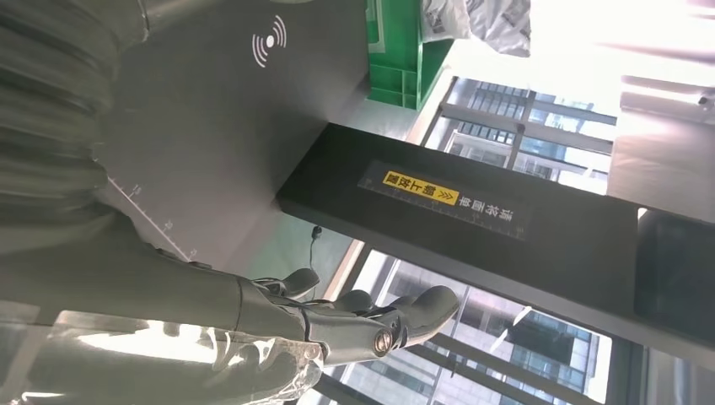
Q: Checking: how far is pixel 126,81 from my camera right now? Measure in centimeters. Just the number.
A: 23.7
Q: Pixel 107,148 is how far from pixel 126,81? Measure in centimeters. Just the number.
A: 4.6
Q: Pixel 107,148: more than 10 cm from the lens or not? True or false?
A: true
